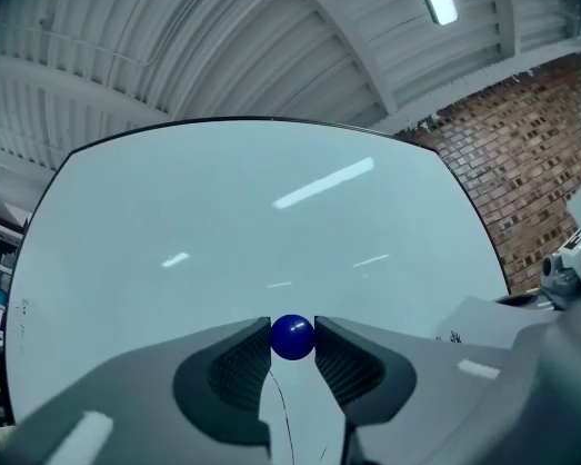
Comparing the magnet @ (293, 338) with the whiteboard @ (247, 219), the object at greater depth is the whiteboard.
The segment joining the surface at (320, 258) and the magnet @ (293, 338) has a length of 118 millimeters.
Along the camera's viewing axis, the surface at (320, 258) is 204 millimeters out.
